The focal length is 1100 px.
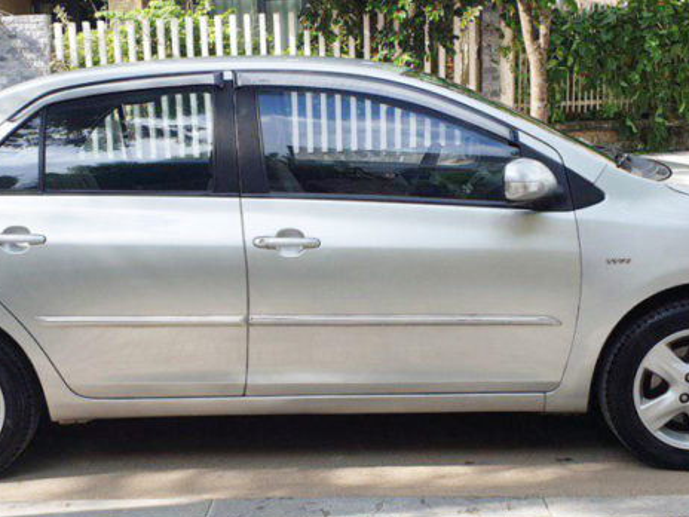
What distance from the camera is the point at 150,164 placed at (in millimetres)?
4619

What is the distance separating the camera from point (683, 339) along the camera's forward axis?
180 inches

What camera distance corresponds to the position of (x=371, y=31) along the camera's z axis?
51.8ft

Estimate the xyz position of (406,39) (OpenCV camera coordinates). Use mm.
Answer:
(842, -3006, 15309)

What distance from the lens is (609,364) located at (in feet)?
15.0

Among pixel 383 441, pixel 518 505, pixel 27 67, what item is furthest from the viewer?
pixel 27 67

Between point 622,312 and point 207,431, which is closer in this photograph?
point 622,312

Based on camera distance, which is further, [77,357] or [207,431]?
[207,431]

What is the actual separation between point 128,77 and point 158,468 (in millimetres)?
1717

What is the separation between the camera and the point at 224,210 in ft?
14.9

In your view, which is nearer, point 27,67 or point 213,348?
point 213,348

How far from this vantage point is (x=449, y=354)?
457 cm

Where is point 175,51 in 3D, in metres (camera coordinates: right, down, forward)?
(-2.32, -2.84, 15.16)

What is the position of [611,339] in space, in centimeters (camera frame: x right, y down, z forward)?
(110, 34, 460)

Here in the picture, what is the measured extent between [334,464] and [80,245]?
1465 mm

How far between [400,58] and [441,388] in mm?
11117

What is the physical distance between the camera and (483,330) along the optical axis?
455 cm

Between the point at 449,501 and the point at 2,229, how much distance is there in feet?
6.94

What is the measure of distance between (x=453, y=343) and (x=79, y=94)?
1903mm

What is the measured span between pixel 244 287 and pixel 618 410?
1618mm

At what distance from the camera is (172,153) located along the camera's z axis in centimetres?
463

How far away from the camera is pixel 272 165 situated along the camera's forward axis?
4625mm

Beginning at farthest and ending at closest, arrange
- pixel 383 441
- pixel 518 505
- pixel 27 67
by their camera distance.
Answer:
pixel 27 67 > pixel 383 441 > pixel 518 505
